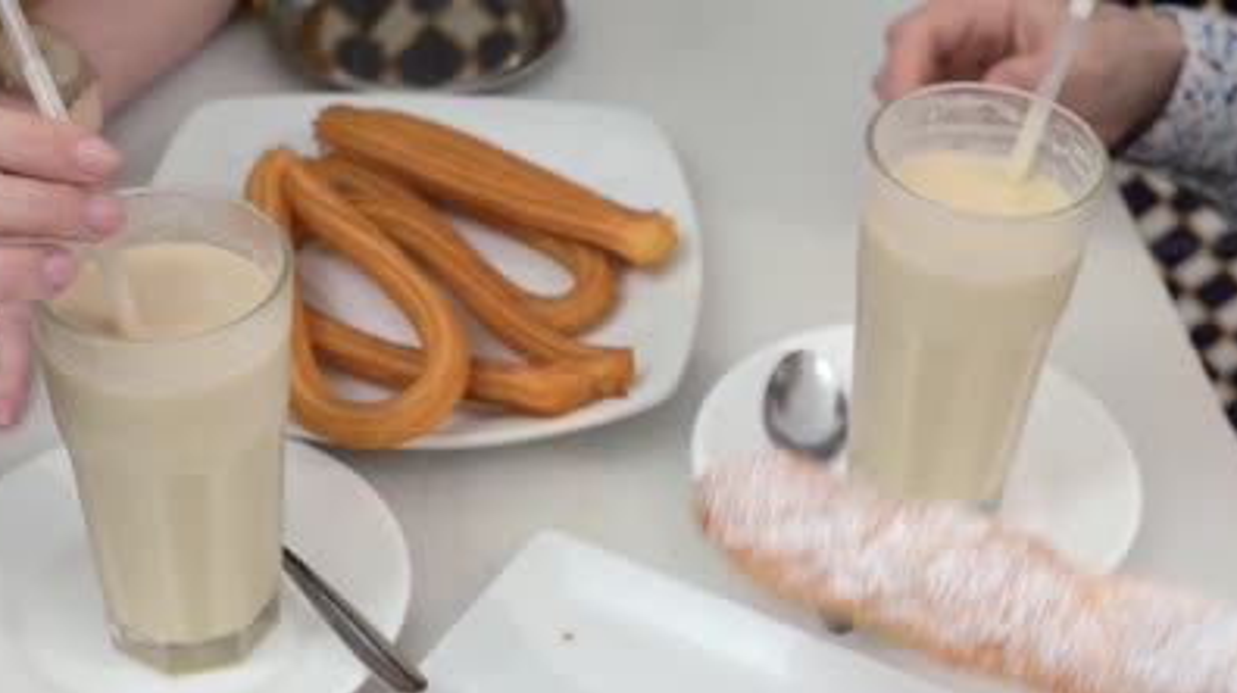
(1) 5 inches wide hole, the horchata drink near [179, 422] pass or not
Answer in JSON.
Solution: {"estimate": true}
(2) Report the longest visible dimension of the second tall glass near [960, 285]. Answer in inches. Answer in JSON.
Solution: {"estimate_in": 5.3}
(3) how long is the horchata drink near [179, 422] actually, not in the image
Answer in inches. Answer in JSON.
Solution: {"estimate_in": 5.6}
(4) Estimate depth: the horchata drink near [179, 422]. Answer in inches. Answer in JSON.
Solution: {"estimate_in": 31.7}
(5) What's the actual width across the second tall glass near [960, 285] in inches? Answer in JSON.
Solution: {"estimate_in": 2.7}
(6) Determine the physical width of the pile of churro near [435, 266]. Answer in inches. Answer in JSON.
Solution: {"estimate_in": 5.8}
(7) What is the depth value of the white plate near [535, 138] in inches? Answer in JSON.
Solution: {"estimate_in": 42.0}
